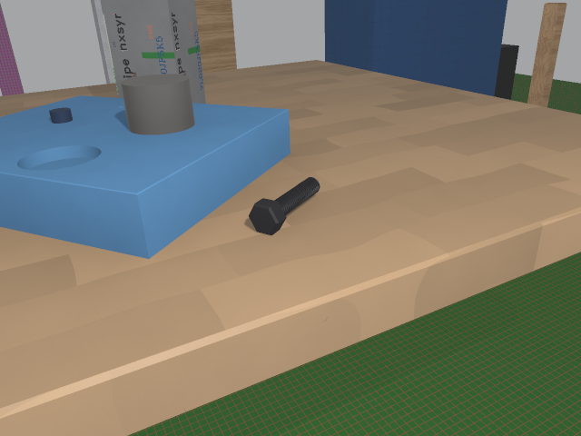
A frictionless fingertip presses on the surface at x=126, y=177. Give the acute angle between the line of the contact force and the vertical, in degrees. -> 0
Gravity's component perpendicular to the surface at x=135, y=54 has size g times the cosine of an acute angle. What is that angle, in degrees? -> 90
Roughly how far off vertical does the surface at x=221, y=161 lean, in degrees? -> 0
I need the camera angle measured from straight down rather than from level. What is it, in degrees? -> 65
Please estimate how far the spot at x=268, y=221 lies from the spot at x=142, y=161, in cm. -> 7
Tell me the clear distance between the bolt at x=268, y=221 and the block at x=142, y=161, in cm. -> 3
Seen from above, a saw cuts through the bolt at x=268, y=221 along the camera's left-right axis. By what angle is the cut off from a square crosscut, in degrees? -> 32
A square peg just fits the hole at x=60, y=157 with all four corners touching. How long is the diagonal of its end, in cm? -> 4
